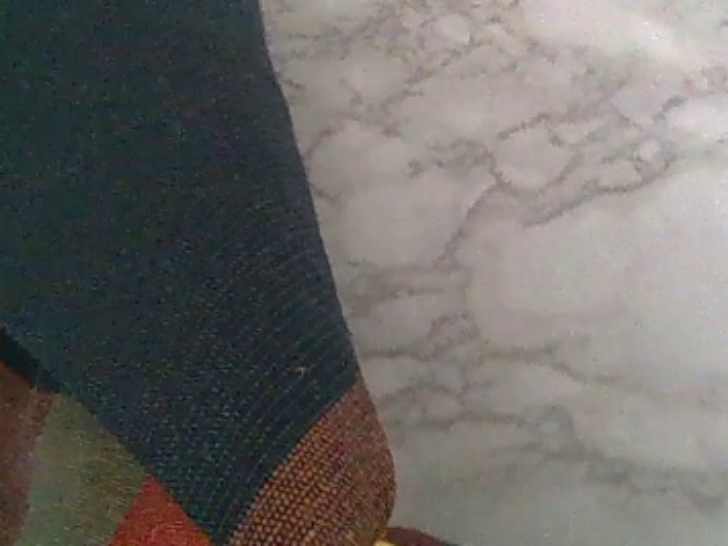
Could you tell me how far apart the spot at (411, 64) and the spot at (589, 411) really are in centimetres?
Around 9.9 cm.
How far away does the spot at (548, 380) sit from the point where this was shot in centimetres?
Close to 19.9 cm.
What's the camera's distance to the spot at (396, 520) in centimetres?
Approximately 19.9 cm.
